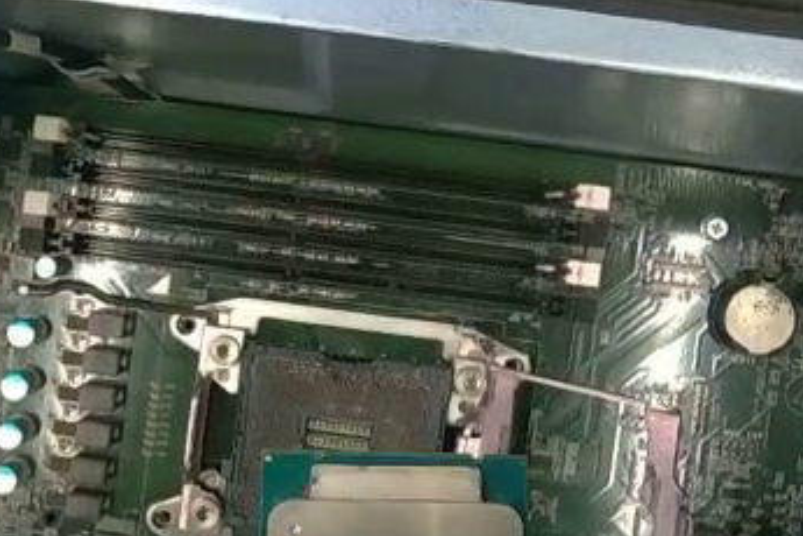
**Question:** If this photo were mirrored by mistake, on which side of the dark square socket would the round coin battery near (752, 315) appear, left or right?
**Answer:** left

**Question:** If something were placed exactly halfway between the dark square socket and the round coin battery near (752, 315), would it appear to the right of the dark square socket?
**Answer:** yes

